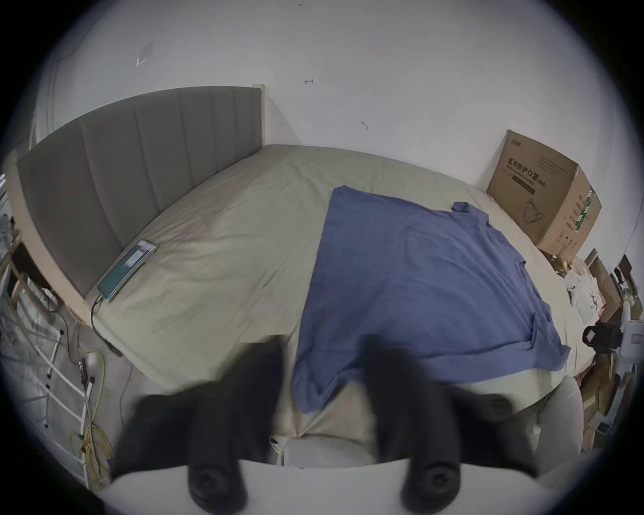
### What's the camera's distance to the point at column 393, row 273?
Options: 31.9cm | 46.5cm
31.9cm

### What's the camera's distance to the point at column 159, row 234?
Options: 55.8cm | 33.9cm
33.9cm

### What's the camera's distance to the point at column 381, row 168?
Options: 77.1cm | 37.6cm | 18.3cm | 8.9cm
77.1cm

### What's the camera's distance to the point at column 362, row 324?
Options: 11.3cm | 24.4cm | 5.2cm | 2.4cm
24.4cm

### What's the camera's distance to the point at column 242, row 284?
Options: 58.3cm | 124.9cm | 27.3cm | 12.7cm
27.3cm

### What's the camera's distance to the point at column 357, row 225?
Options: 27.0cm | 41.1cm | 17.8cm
41.1cm

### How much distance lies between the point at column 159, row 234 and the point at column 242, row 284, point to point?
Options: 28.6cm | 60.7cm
28.6cm

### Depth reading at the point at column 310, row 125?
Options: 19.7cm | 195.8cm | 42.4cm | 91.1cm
91.1cm

